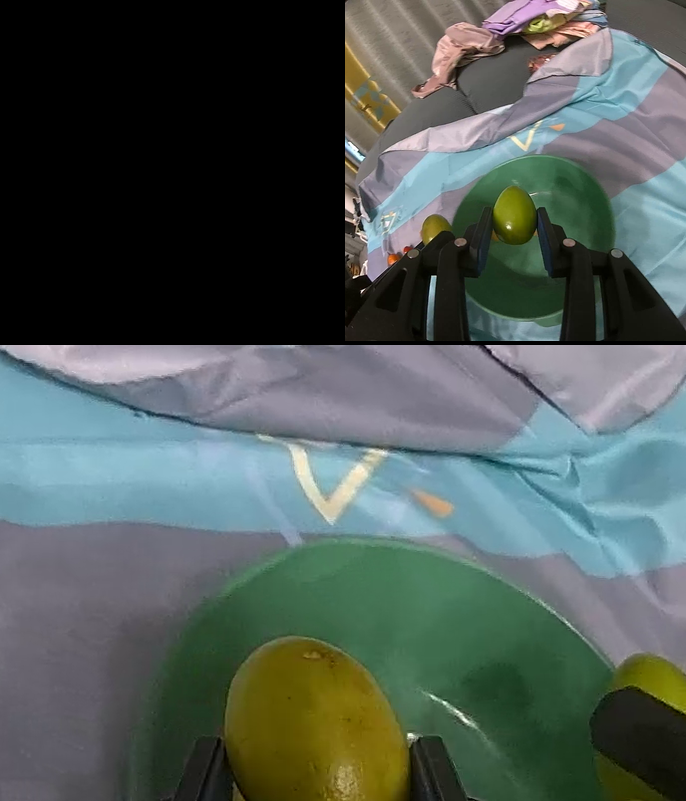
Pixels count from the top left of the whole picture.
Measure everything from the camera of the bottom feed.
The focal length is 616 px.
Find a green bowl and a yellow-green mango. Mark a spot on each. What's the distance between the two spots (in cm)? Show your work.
Green bowl: pixel (526, 639), depth ~ 26.0 cm
Yellow-green mango: pixel (317, 746), depth ~ 10.4 cm
Gap across the image ~ 9.0 cm
Depth gap = 26.0 - 10.4 = 15.6 cm
Total distance = sqrt(gap across the image**2 + depth gap**2) = sqrt(9.0**2 + 15.6**2) = 18.0 cm
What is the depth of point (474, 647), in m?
0.269
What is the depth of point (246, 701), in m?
0.112
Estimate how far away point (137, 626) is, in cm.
25.7
